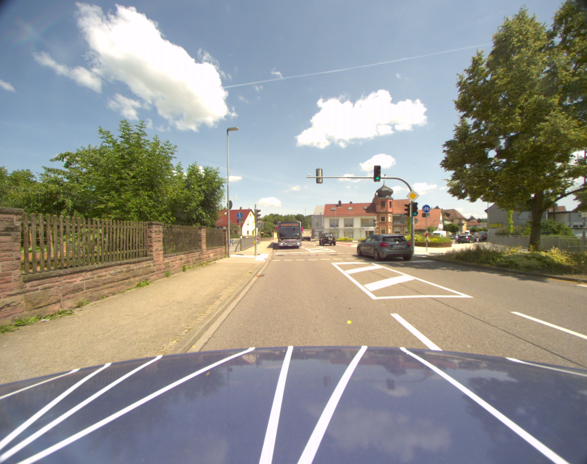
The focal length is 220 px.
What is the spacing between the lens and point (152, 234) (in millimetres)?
6605

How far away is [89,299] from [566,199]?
644 inches

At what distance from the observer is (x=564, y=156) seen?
764cm

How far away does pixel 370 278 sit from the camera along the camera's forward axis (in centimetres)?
779

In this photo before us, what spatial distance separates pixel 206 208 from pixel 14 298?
869 centimetres

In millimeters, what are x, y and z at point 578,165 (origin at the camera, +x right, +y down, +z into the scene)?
(12634, -2939, 9896)

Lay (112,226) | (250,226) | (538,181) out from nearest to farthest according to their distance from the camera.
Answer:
(112,226) → (538,181) → (250,226)

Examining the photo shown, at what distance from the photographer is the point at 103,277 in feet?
15.8

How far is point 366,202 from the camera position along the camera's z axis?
5595 centimetres

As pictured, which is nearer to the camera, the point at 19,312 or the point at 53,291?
the point at 19,312

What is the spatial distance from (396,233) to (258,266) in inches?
1891

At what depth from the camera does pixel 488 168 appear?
989cm

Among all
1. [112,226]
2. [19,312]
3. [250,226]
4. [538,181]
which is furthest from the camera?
[250,226]

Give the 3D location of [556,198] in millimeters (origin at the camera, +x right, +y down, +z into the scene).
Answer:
(12894, -1632, 10897)

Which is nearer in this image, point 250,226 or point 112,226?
point 112,226

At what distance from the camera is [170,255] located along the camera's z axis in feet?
25.5

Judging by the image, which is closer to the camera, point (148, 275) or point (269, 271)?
point (148, 275)

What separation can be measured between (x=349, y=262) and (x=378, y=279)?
15.4 feet

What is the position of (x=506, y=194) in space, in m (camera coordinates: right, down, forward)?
(8.30, -1.44, 8.67)

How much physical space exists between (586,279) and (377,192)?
155 ft

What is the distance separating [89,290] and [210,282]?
10.7 feet

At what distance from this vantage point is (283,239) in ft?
75.7

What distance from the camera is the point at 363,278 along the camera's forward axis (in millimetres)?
7667
